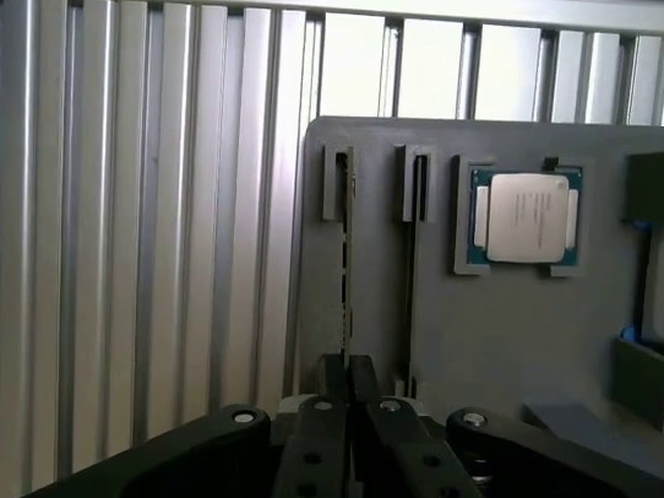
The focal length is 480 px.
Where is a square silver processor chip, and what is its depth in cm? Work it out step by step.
Pixel: (528, 203)
Edge pixels: (525, 261), (530, 173)
Apparent size = sqrt((530 - 525)^2 + (261 - 173)^2) = 88 px
Physical size: about 4.2 cm
Depth = focal length * physical size / apparent size = 480 * 4.2 / 88 = 22.9 cm
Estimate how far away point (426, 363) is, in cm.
24.4
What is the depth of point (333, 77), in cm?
24.2
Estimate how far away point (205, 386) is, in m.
0.251
